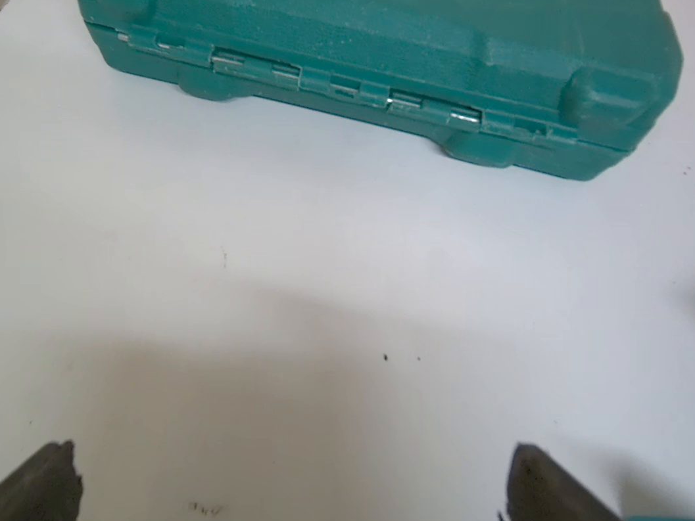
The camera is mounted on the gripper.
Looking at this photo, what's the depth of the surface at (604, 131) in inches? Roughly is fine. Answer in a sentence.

I'd estimate 7 in.

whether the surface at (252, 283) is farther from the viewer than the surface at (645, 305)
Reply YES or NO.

NO

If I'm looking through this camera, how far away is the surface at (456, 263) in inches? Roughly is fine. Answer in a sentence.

It's roughly 7 in from the lens.

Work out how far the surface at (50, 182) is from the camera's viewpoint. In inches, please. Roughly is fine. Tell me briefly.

6 in or so.

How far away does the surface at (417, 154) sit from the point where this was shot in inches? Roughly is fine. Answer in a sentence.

That's 8 in.

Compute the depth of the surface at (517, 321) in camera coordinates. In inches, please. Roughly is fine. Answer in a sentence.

It's 7 in away.

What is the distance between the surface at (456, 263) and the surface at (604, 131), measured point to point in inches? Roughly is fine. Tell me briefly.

roughly 3 in

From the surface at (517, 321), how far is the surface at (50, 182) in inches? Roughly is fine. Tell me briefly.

About 7 in.

